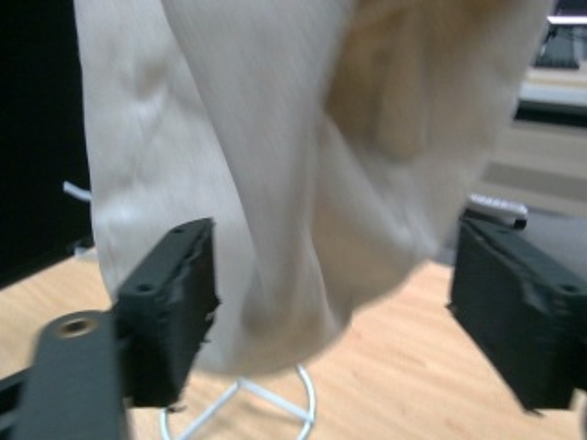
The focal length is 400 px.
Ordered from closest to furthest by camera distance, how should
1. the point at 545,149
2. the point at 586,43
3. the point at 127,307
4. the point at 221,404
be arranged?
the point at 127,307, the point at 221,404, the point at 545,149, the point at 586,43

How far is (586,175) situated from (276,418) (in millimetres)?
1080

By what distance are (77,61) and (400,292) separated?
1350 mm

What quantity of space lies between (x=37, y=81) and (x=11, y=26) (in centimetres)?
16.2

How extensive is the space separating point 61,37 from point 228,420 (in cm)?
137.1

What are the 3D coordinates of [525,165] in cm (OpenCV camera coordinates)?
(65.4, -15.2, 110.6)

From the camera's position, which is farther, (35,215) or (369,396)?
(35,215)

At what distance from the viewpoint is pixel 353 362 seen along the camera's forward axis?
395 millimetres

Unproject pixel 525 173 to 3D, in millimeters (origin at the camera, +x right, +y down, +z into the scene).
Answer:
(658, -132, 1113)

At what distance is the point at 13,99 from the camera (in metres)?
1.226

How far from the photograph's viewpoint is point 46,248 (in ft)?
4.933

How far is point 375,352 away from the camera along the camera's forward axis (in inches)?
15.93

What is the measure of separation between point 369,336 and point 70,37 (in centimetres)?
137.6

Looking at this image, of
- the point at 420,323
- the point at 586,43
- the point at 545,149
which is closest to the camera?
the point at 420,323

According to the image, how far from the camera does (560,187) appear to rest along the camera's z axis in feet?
3.524

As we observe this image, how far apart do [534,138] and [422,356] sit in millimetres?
919

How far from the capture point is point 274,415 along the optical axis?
34.3 centimetres

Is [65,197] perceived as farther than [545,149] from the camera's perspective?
Yes

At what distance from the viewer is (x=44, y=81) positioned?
1.275 metres

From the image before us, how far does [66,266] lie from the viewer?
0.548 meters

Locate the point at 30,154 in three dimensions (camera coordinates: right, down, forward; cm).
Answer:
(-87.5, -21.6, 132.9)

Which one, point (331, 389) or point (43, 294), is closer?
point (331, 389)

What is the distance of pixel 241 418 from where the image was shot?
1.116 feet
